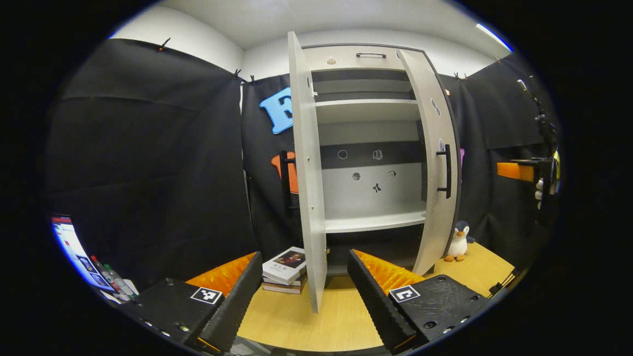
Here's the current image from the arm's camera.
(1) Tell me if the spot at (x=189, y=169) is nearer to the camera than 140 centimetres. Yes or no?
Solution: yes
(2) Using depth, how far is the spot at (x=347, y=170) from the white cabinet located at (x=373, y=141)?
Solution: 186 millimetres
